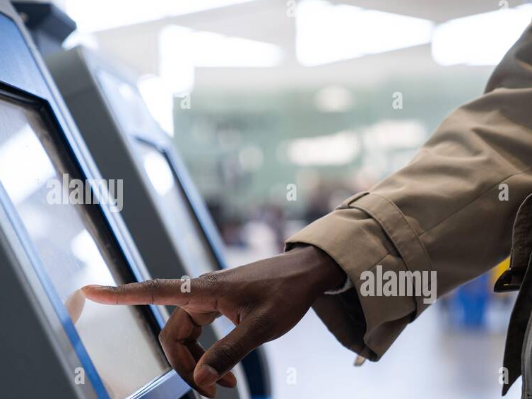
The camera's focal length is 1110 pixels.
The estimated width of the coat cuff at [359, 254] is 0.130 m.
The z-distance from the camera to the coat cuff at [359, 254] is 0.852 m.
